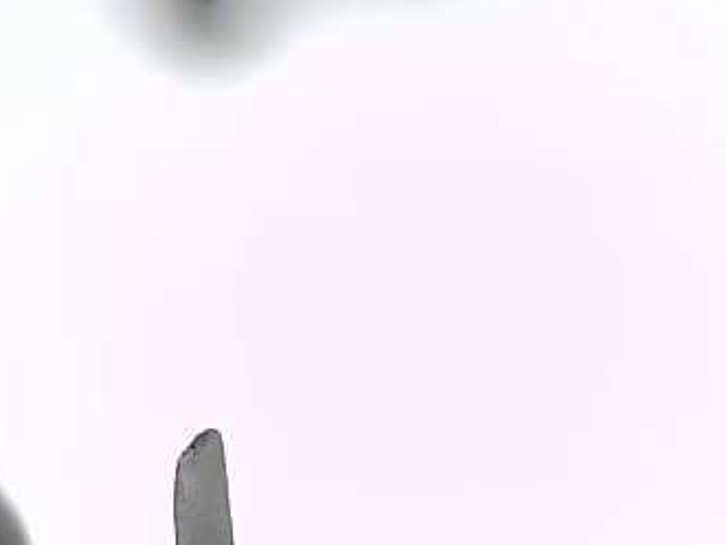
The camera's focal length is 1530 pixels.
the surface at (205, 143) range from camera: 43.0 centimeters
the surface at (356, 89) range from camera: 43.4 centimeters
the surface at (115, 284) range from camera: 41.0 centimeters
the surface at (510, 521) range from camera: 36.7 centimeters
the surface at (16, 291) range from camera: 41.2 centimeters
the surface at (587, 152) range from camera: 41.7 centimeters
